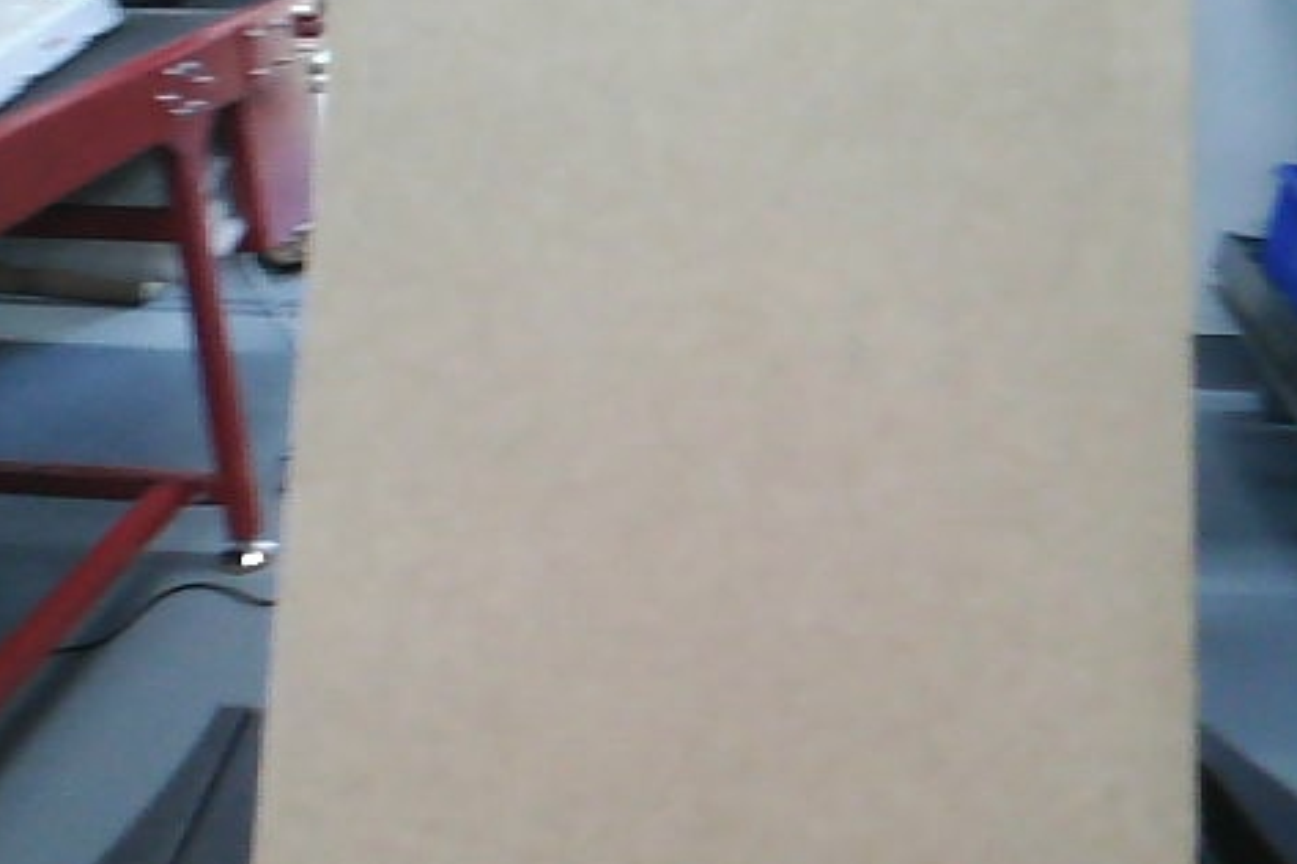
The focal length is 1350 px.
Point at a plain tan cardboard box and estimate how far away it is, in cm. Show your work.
Pixel: (730, 470)
Endpoints: (294, 466), (1191, 466)
Size in the image = 1191 − 294 = 897 px
Real size ≈ 5.2 cm
Distance = focal length × real size / size in the image = 1350 × 5.2 / 897 = 7.8 cm
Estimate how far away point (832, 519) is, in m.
0.077
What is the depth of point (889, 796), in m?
0.076
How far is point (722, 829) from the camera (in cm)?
7.5
